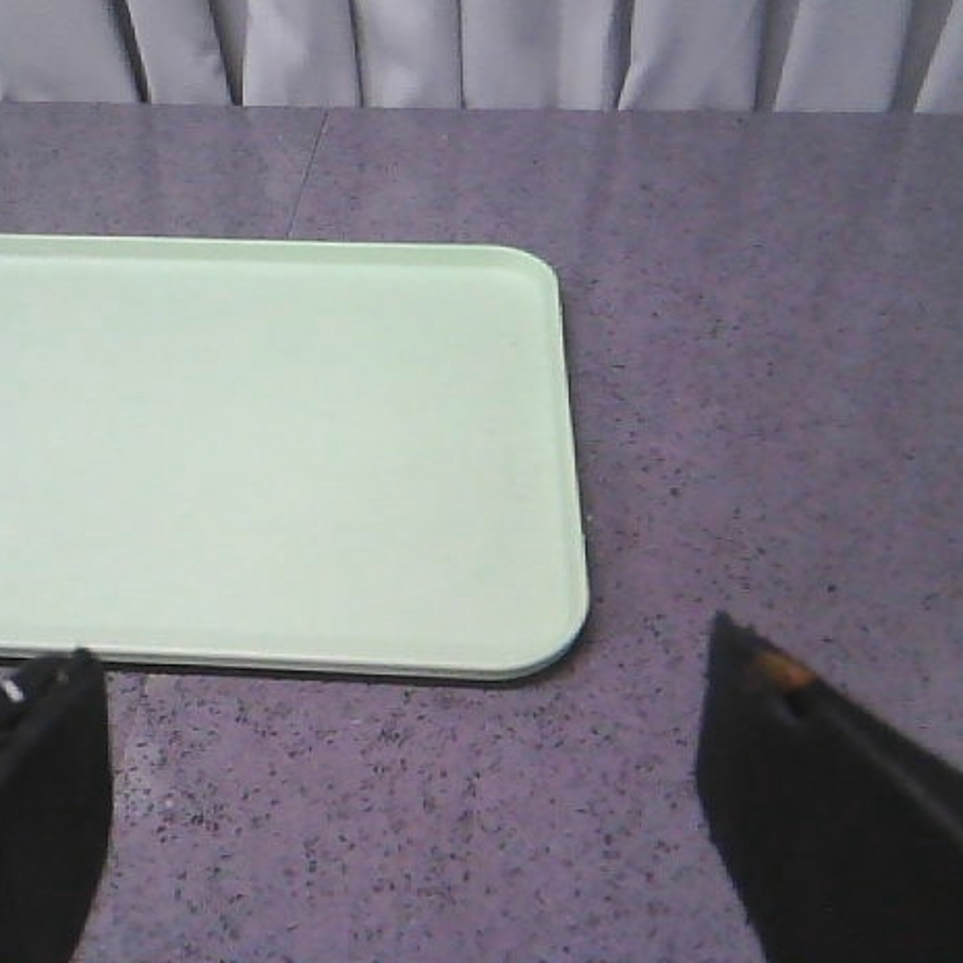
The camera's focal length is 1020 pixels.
Sideways, where's the tray located at (214, 453) compared to the fingertips? Give it in mm. 72 left
How far forward until the jaws are level with the tray located at (214, 453)? Give it in mm. Just the number. 294
